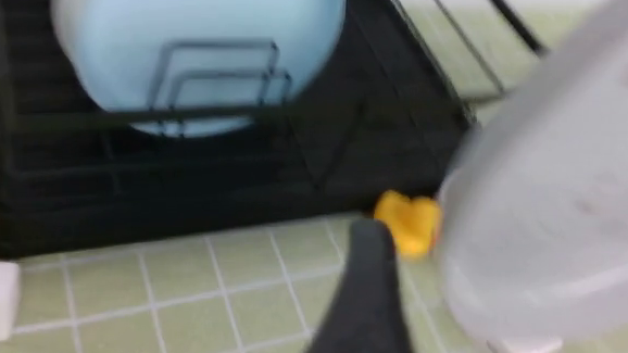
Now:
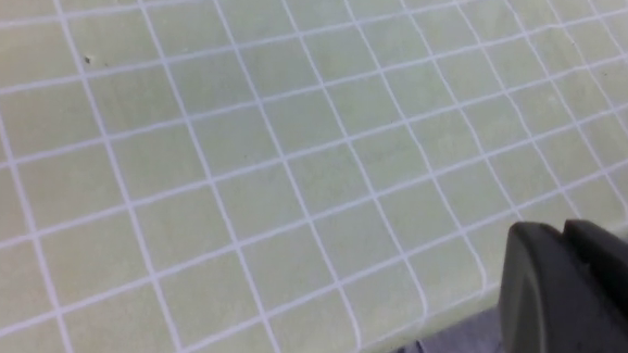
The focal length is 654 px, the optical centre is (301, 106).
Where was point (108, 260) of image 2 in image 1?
out of view
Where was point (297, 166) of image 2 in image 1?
out of view
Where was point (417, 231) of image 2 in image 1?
out of view
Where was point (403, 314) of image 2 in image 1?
out of view
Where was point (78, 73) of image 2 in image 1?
out of view
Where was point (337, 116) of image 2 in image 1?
out of view
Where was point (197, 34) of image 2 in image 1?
out of view
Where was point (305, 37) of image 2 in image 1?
out of view
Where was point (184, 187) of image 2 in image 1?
out of view
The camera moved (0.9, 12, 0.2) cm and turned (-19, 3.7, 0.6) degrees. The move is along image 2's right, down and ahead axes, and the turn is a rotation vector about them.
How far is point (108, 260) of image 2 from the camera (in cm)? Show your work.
Same point in image 1: out of view, so can't triangulate
Depth by eye ~ 33.5 cm
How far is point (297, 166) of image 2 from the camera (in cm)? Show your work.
Same point in image 1: out of view, so can't triangulate
Depth by eye ~ 39.7 cm
